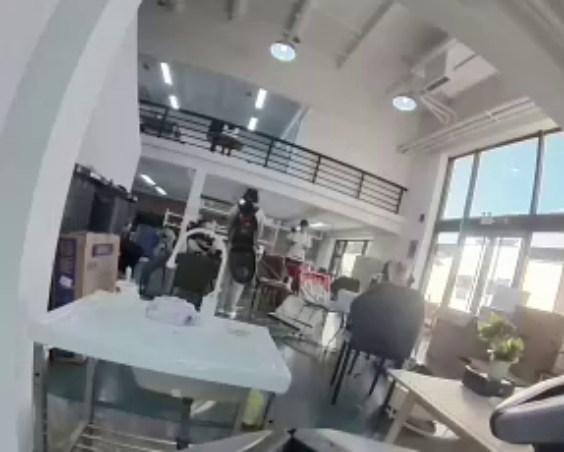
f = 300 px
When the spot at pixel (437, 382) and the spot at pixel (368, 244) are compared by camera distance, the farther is the spot at pixel (368, 244).
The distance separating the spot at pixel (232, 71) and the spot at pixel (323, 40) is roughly 2.3 meters.
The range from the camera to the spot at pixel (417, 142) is 7.3 meters.
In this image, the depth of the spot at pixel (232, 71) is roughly 6.7 meters.
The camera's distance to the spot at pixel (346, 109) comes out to 7.3 meters.
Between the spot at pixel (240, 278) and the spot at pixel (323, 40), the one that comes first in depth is the spot at pixel (240, 278).
